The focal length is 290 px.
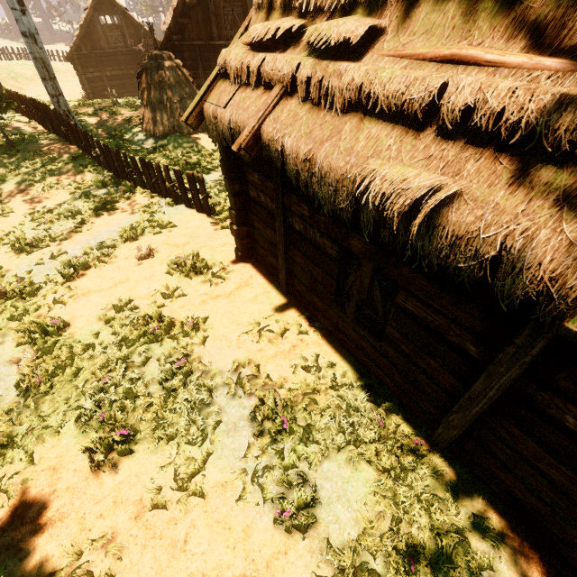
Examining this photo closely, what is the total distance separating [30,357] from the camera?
17.9ft

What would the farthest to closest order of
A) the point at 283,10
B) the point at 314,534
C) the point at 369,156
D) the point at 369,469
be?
the point at 283,10 → the point at 369,469 → the point at 314,534 → the point at 369,156

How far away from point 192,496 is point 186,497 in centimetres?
9

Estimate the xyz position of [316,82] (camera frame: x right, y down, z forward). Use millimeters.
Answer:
(335, -2427, 3398)

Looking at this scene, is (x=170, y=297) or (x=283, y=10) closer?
(x=283, y=10)

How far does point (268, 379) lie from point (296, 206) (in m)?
3.00

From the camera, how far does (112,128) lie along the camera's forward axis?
1503 centimetres

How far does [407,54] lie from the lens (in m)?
2.82

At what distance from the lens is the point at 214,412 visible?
15.2 feet

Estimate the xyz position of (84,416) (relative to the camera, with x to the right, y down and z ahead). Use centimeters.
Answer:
(-334, 209, 472)

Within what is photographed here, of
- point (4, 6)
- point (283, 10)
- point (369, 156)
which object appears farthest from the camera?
point (4, 6)

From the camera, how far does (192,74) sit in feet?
51.3

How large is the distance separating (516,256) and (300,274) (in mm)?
3973

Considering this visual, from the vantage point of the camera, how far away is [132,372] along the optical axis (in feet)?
17.0

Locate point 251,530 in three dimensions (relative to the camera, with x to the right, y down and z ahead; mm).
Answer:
(-470, 3040, 3623)

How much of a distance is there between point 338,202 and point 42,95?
143ft

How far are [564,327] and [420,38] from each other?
3001 mm

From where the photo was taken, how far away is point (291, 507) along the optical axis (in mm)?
3781

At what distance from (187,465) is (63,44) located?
3724 inches

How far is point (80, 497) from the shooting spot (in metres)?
3.93

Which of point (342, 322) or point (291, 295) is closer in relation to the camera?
point (342, 322)

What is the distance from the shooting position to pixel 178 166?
12.5 metres
